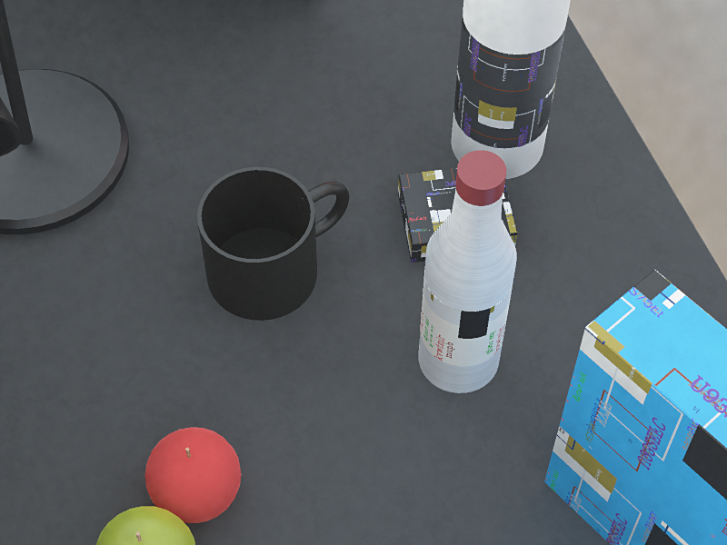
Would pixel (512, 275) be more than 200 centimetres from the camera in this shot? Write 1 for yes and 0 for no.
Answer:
0
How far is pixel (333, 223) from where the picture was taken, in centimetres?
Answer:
Approx. 109.5 centimetres
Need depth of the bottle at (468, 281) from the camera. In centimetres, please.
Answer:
Approx. 92.1 centimetres
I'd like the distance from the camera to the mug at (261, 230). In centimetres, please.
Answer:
Approx. 111.5 centimetres
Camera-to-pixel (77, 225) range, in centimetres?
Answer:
Approx. 112.2 centimetres
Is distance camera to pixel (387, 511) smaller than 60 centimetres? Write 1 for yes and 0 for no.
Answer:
0
